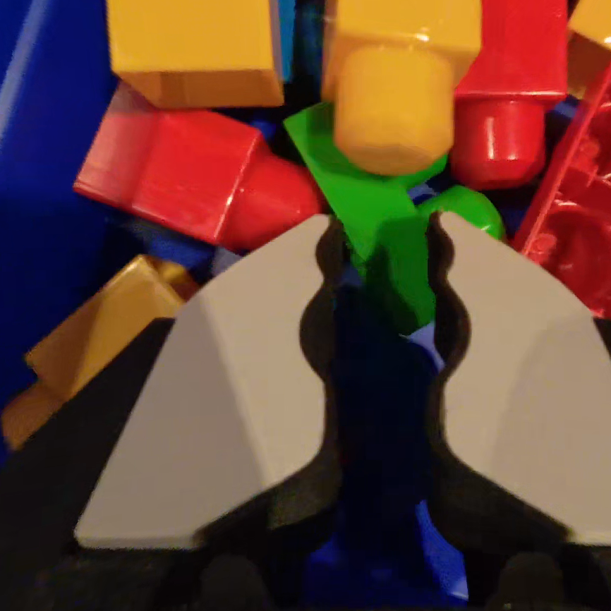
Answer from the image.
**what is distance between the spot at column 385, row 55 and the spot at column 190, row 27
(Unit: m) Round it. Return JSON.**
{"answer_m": 0.04}

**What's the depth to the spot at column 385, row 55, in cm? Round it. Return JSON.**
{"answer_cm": 11}

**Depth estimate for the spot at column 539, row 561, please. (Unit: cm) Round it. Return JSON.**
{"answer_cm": 6}

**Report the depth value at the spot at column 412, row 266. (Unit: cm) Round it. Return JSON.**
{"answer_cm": 14}

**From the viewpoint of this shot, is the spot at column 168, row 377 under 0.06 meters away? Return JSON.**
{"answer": false}

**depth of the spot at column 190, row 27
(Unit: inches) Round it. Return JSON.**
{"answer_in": 4}

